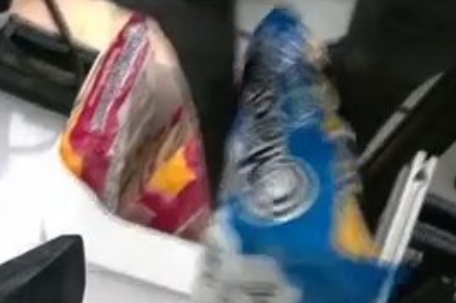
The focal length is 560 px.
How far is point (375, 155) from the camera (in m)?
0.480
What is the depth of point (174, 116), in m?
0.393
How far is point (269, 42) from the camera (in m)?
0.175
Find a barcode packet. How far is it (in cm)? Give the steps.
Location: (291, 284)
Opposite edges: (207, 236), (390, 278)
Apparent size = sqrt((390 - 207)^2 + (278 - 236)^2) = 188 px
True size: about 3.7 cm
Distance from the camera = focal length * true size / apparent size = 560 * 3.7 / 188 = 11.0 cm
